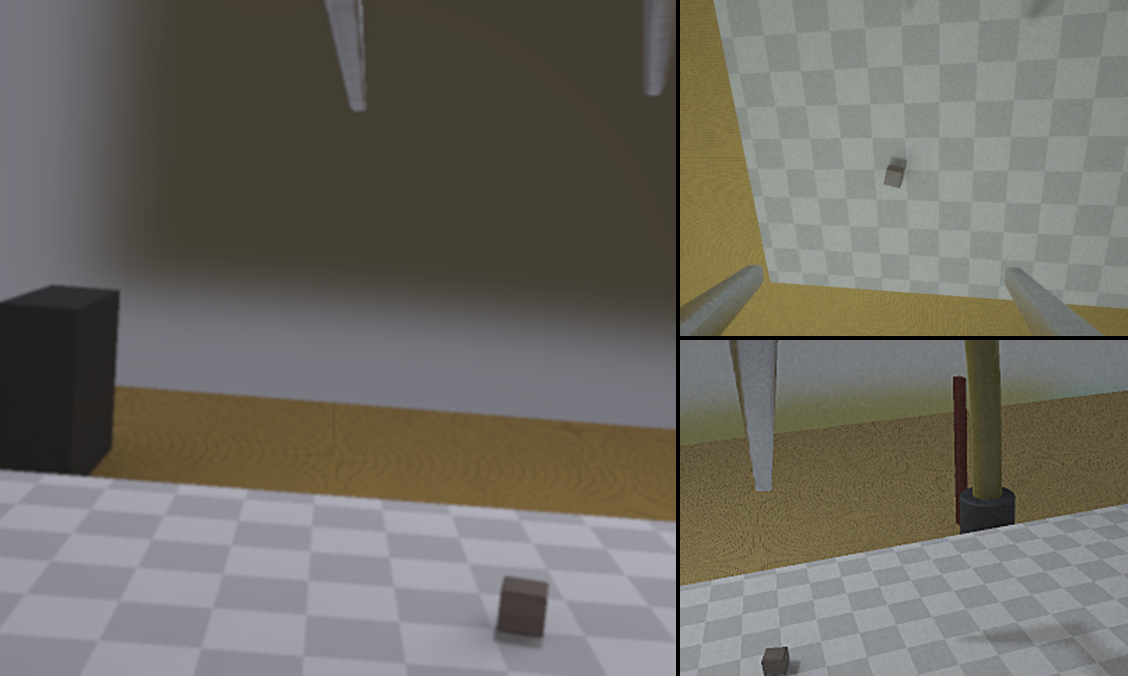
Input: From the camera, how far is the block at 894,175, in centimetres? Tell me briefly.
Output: About 32.3 cm.
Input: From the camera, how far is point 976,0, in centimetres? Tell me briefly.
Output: About 27.6 cm.
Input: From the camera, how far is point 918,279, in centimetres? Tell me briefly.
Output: About 38.1 cm.
